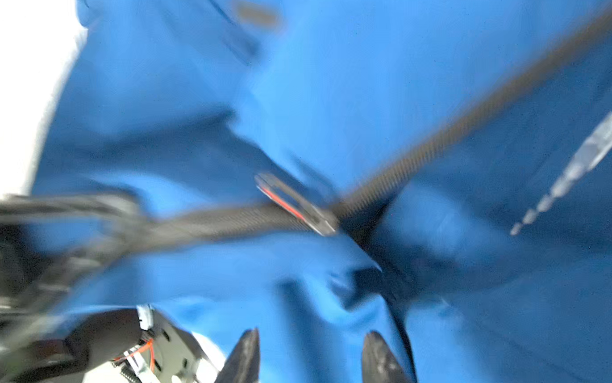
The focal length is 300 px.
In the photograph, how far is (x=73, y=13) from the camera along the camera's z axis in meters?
0.42

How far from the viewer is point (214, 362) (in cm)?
29.7

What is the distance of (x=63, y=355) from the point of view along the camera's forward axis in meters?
0.26

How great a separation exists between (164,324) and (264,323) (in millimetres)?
219

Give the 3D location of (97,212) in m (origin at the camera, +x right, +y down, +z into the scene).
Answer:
(-0.099, 0.009, 0.145)

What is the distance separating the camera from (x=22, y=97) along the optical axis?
426 mm

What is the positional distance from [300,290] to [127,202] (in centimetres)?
9.7

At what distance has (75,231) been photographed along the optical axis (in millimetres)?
147

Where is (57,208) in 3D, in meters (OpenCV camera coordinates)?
(-0.116, 0.007, 0.143)

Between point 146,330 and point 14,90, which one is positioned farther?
point 14,90

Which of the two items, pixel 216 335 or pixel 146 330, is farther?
pixel 146 330

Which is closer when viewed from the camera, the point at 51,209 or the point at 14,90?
the point at 51,209

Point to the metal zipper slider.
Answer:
(297,205)

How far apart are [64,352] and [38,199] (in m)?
0.18

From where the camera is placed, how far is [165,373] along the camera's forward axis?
1.096 feet

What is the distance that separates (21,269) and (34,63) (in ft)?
1.39

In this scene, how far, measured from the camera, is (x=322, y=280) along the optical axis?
0.15 meters

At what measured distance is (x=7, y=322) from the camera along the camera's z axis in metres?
0.14
